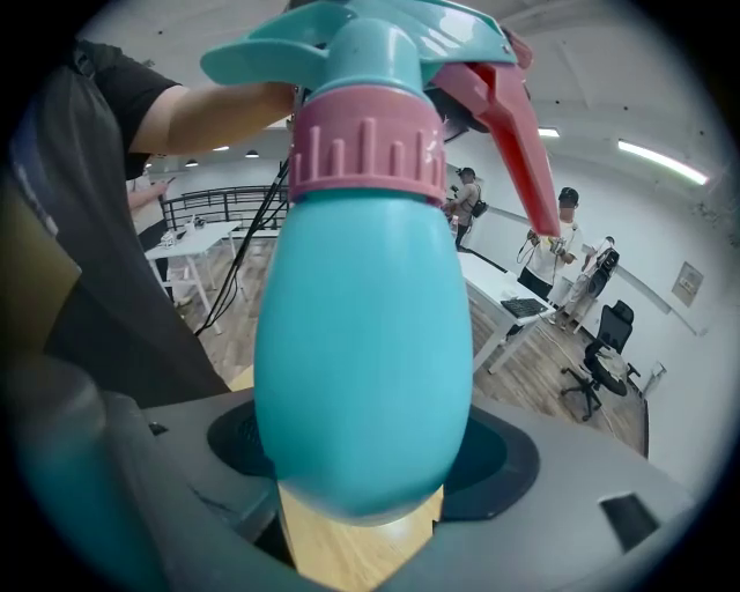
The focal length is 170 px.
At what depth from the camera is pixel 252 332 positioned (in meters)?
1.48

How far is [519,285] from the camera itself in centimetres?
117.9

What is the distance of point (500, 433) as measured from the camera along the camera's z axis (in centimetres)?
7.5

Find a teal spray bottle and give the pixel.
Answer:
(364, 348)

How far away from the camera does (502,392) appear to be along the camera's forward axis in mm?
1226

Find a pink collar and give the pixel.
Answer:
(368, 145)

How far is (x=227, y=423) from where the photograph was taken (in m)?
0.08
